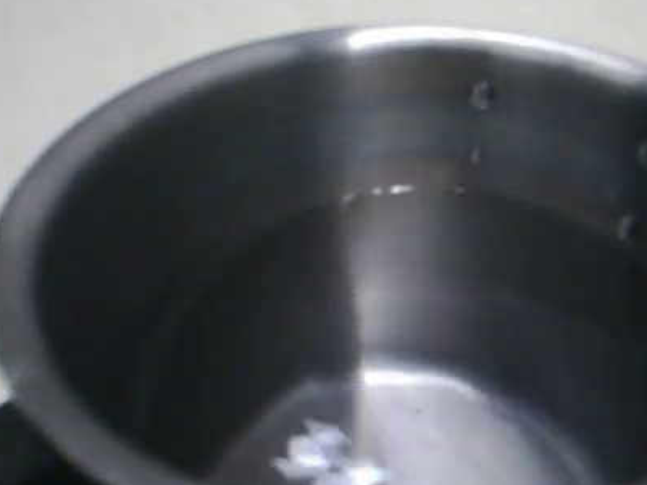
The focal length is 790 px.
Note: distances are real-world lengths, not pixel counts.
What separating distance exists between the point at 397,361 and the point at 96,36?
0.685ft

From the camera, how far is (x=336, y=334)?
0.442 feet

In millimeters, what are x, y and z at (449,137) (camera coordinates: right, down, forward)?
(20, -16, 123)

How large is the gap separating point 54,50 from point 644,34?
206 mm

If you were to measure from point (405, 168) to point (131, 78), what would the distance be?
6.57 inches

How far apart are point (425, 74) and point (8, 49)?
222 mm

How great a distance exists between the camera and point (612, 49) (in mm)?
249

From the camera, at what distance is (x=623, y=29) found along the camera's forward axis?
25.8 centimetres

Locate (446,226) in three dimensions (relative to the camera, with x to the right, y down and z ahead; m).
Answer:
(0.020, -0.003, 0.129)

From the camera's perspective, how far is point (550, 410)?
128mm

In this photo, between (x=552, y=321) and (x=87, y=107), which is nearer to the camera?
(x=552, y=321)

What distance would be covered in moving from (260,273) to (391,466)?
0.04m

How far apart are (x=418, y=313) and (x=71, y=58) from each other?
197mm

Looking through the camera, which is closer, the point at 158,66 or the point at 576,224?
the point at 576,224

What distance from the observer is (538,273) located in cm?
12.6

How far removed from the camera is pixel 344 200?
0.422ft

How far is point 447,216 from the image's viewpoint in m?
0.13

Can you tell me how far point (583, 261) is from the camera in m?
0.12

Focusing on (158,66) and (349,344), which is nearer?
(349,344)

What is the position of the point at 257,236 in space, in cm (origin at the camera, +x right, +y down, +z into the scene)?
(-1.0, -0.1, 12.5)

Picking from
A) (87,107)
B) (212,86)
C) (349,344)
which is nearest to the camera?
(212,86)

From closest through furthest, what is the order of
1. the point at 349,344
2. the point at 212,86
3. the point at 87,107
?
the point at 212,86 → the point at 349,344 → the point at 87,107

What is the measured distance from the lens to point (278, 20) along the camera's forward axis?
28.9 centimetres
